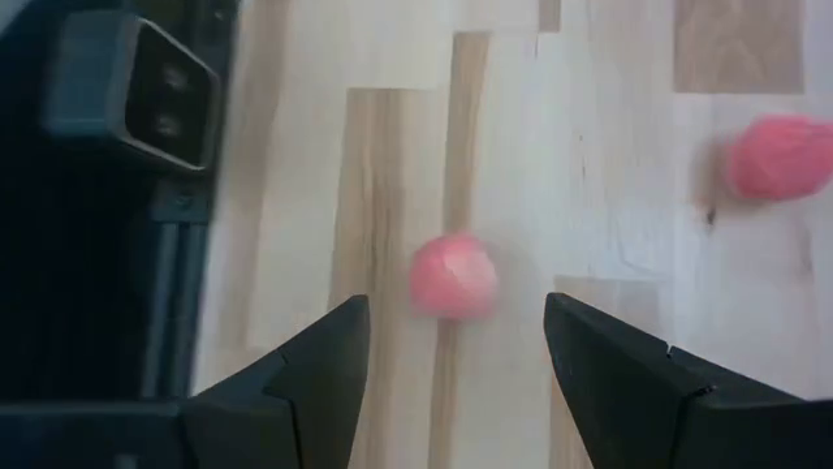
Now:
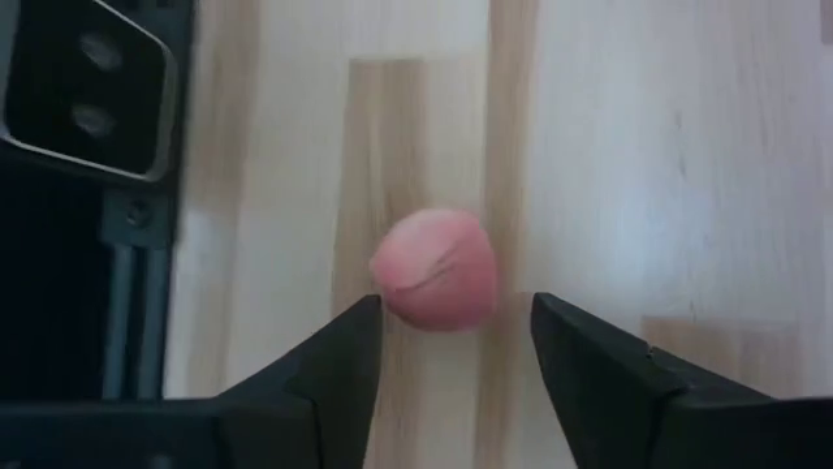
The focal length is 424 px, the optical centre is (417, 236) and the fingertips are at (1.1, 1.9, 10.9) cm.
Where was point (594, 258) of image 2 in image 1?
[522, 236]
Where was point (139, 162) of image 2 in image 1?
[194, 156]
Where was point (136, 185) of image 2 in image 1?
[190, 174]
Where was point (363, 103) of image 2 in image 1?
[358, 121]
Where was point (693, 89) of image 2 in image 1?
[591, 118]
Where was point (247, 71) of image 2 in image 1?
[271, 92]
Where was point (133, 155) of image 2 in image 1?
[190, 151]
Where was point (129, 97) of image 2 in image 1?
[189, 108]
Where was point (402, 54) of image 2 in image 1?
[389, 86]
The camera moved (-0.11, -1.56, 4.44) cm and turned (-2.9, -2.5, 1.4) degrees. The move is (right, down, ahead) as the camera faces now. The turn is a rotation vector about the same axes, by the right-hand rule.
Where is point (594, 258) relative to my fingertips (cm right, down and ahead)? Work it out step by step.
In image 1: (522, 236)
Lens distortion: small
With the camera's turn undone = (522, 236) rotated by (2.9, 2.5, -1.4) degrees = (542, 212)
Disparity in x = 542 - 594 = -52 px
Pixels from centre = 542 - 417 = 125 px
Depth = (focal length × move right - pixels from centre × move ahead) / disparity = (424 × (-0.11) - 125 × 4.44) / (-52) = (-46.64 - 555) / (-52) = -601.64 / (-52) = 11.6 cm
Right of the camera = (x - centre x) × depth / focal length = (594 - 417) × 11.6 / 424 = 4.8 cm
Down from the camera = (y - centre y) × depth / focal length = (258 - 236) × 11.6 / 424 = 0.6 cm
From the fingertips = (right, down, depth) - fingertips = (4.8, 0.6, 11.6) - (1.1, 1.9, 10.9) = (3.7, -1.3, 0.7) cm
Is that point where the fingertips would close? maybe
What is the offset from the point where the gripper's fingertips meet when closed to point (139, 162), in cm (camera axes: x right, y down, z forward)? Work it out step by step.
In image 1: (194, 156)
Lens distortion: small
With the camera's turn undone = (194, 156) rotated by (2.9, 2.5, -1.4) degrees = (213, 141)
Disparity in x = 213 - 139 = 74 px
Pixels from centre = 213 - 417 = -204 px
Depth = (focal length × move right - pixels from centre × move ahead) / disparity = (424 × (-0.11) - (-204) × 4.44) / 74 = (-46.64 - (-905.76)) / 74 = 859.12 / 74 = 11.6 cm
Right of the camera = (x - centre x) × depth / focal length = (139 - 417) × 11.6 / 424 = -7.6 cm
Down from the camera = (y - centre y) × depth / focal length = (162 - 236) × 11.6 / 424 = -2.0 cm
From the fingertips = (right, down, depth) - fingertips = (-7.6, -2.0, 11.6) - (1.1, 1.9, 10.9) = (-8.7, -3.9, 0.7) cm
Is that point where the fingertips would close? no
